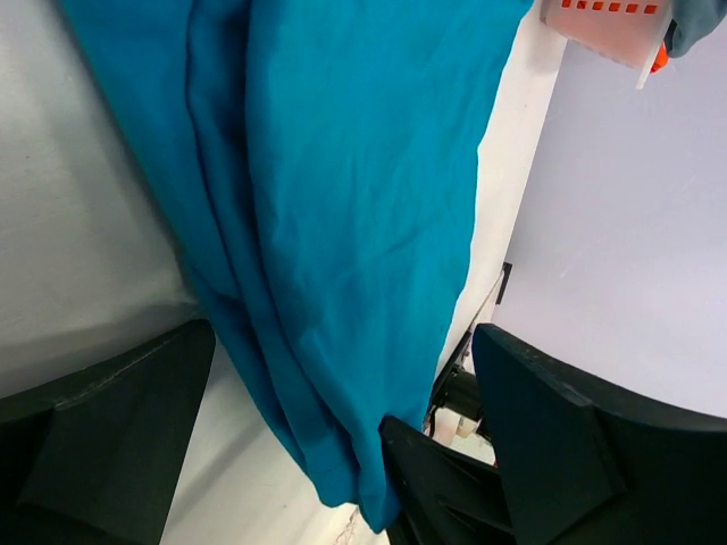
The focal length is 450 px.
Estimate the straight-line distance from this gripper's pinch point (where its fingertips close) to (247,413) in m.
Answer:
0.075

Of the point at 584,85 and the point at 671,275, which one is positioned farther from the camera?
the point at 671,275

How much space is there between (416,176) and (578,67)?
59.5 centimetres

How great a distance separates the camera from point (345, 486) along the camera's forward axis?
0.585 feet

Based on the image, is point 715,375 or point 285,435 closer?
point 285,435

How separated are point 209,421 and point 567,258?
760mm

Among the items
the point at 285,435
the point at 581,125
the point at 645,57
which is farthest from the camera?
the point at 581,125

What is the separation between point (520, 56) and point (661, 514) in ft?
1.403

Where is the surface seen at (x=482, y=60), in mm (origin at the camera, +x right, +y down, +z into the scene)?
(64, -114, 229)

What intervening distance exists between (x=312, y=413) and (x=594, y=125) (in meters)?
0.693

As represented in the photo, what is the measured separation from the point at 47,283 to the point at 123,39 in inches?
2.15

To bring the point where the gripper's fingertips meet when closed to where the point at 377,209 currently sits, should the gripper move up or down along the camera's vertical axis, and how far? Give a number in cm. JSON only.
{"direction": "up", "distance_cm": 4.5}

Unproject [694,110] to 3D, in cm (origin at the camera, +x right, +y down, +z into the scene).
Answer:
(46.2, -23.3, 60.3)

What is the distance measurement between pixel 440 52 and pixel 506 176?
38.4cm

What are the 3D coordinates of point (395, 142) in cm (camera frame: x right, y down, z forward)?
(1.5, -5.5, 17.9)

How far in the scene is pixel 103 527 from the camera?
8.7 centimetres

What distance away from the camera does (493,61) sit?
242 millimetres

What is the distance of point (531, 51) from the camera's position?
0.432 m

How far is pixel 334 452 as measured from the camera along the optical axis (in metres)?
0.170

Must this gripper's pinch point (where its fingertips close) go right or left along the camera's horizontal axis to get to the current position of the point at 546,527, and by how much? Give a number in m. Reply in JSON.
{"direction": "right", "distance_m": 0.046}

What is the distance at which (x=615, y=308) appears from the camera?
2.581 feet

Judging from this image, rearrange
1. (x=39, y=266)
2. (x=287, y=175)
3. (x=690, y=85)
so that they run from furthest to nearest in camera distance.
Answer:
(x=690, y=85) > (x=287, y=175) > (x=39, y=266)

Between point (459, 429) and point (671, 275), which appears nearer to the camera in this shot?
point (671, 275)

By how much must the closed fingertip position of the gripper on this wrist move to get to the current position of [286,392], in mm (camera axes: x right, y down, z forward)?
(-19, 22, 4)

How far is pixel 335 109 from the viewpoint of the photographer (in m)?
0.139

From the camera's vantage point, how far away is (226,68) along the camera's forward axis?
106mm

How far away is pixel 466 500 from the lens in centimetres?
17.2
